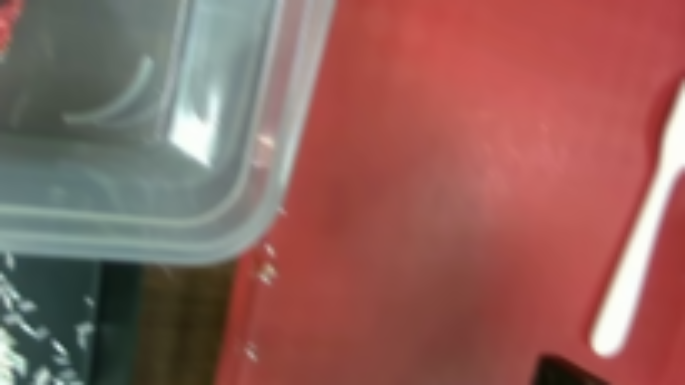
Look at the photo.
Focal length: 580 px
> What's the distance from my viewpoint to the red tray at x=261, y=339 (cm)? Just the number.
25.2
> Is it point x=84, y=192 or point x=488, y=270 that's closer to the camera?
point x=84, y=192
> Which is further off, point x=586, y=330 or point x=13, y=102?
point x=586, y=330
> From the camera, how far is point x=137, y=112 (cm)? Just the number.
20.6
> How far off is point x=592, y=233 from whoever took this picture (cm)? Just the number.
32.5
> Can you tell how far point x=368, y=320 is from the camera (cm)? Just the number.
27.4
